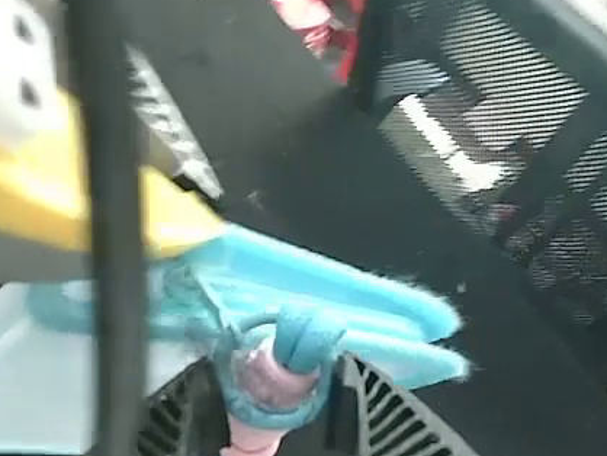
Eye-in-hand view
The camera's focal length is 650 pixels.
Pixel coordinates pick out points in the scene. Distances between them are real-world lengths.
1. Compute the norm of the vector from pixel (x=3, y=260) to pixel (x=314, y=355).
~0.061 m
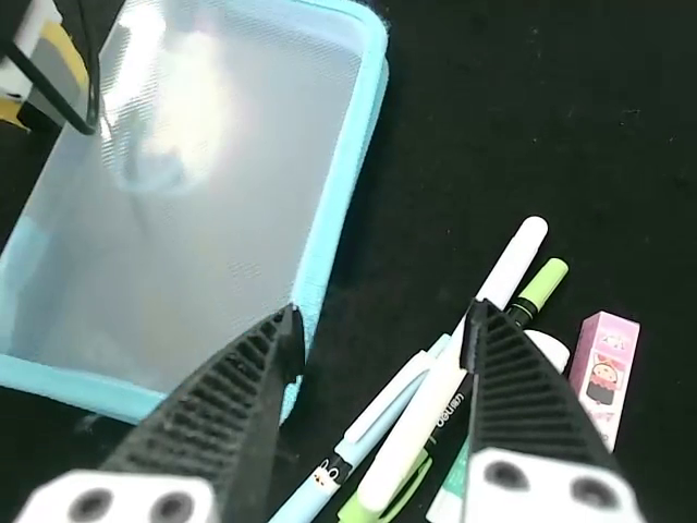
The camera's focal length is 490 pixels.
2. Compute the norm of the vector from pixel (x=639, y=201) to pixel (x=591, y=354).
~0.088 m
